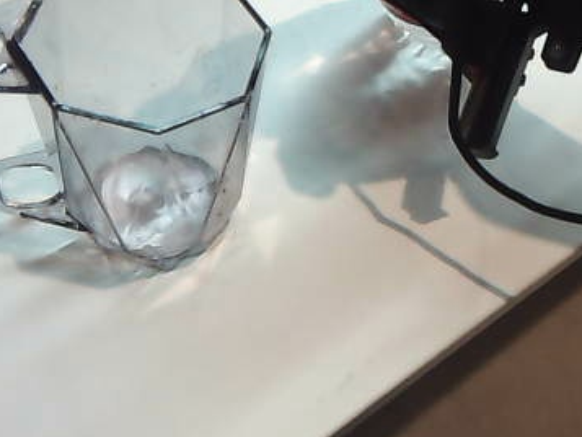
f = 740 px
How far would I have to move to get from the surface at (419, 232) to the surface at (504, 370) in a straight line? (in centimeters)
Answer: about 79.1 centimeters
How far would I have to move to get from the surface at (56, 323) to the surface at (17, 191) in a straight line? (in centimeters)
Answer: about 5.5 centimeters
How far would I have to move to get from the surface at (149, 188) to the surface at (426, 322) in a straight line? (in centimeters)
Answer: about 13.0 centimeters
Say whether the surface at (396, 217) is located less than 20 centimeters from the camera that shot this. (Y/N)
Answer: N
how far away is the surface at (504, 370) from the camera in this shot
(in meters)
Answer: about 1.059 meters
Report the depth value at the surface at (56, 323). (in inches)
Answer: about 11.8 inches
